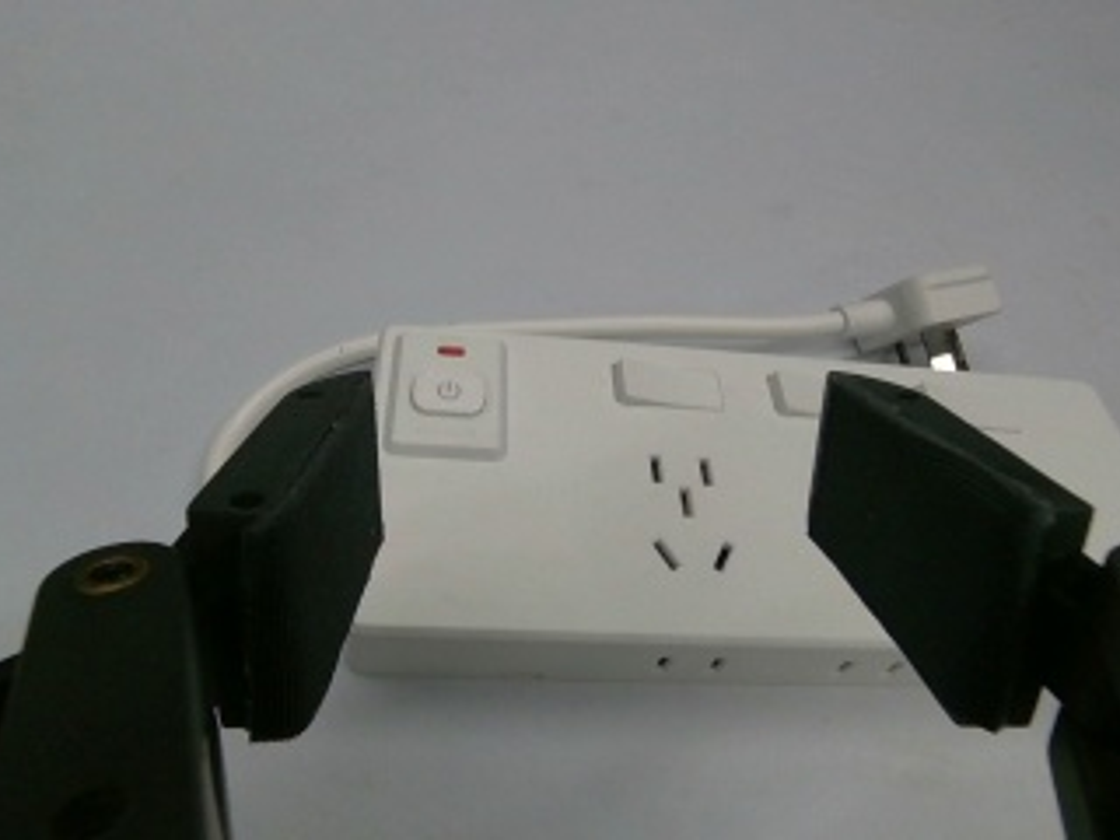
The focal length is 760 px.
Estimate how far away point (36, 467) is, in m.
0.19
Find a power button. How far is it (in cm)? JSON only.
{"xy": [446, 390], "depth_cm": 18.9}
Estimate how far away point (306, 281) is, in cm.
24.2
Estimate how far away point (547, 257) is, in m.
0.26
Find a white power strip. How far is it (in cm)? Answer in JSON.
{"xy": [600, 554], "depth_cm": 17.2}
